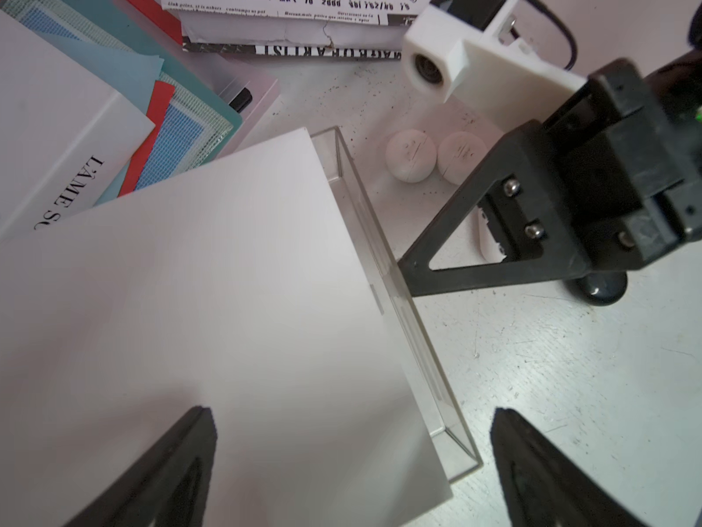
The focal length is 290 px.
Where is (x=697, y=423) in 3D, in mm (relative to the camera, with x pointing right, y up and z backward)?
(292, -126, -234)

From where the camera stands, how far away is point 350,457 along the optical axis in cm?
10.9

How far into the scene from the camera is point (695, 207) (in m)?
0.092

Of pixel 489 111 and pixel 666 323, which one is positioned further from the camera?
pixel 666 323

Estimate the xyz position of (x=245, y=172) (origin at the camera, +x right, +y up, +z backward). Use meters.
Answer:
(-0.047, 0.038, -0.134)

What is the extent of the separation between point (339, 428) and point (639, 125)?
145 millimetres

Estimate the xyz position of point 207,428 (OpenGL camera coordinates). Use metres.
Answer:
(-0.043, -0.047, -0.093)

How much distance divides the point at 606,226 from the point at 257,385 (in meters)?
0.143

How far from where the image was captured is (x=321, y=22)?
0.269m

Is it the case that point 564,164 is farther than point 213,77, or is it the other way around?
point 213,77

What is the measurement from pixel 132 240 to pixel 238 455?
3.62 inches

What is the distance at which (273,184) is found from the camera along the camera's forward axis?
5.22 inches

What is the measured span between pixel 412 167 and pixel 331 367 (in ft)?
0.693

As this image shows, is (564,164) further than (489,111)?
No

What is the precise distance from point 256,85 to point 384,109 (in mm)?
129

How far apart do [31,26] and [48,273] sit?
300 millimetres

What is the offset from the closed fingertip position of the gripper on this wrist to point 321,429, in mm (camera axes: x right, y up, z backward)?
(-16, -9, -15)

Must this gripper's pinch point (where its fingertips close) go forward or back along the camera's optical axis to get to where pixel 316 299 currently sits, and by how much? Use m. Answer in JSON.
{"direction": "forward", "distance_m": 0.025}

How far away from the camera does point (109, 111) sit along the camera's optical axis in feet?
0.732

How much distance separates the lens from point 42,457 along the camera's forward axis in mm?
111

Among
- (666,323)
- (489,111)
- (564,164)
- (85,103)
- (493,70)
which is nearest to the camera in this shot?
(564,164)

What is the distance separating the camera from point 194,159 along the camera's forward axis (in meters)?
0.258

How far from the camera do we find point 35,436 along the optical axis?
11.3 cm

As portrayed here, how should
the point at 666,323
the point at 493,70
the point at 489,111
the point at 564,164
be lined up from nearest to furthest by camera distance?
the point at 564,164 → the point at 493,70 → the point at 489,111 → the point at 666,323

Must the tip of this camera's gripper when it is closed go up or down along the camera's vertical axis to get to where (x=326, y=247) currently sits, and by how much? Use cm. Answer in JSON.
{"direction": "up", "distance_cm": 5.5}

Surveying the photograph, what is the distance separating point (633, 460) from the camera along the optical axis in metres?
0.230

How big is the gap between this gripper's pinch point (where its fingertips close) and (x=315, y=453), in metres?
0.027
